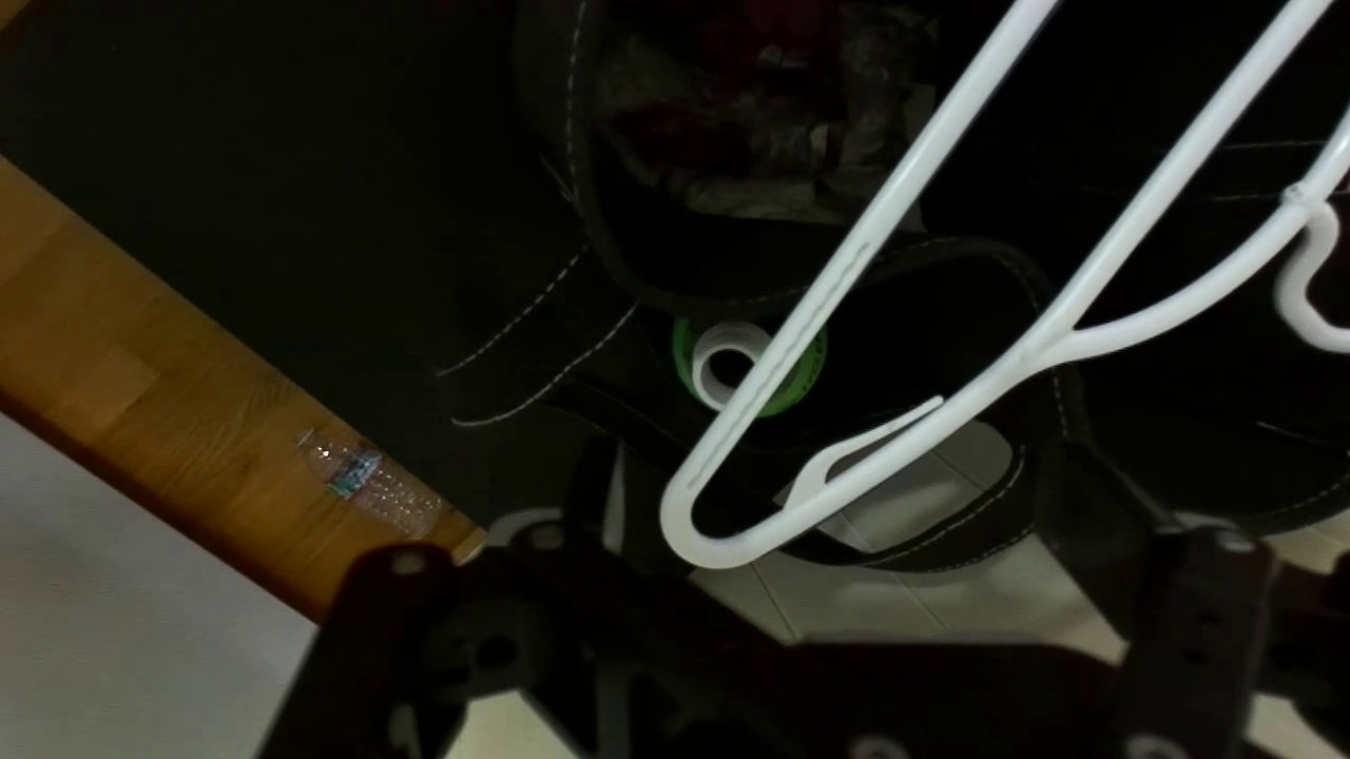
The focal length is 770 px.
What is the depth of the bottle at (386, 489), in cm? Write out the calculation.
Real size ≈ 20.1 cm
Edges: (299, 438), (436, 519)
Size in the image = √((436 − 299)² + (519 − 438)²) = 159 px
Distance from the camera = focal length × real size ÷ size in the image = 770 × 20.1 ÷ 159 = 97.3 cm
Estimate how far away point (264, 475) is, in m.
0.97
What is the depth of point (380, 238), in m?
0.49
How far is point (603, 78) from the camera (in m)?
0.45
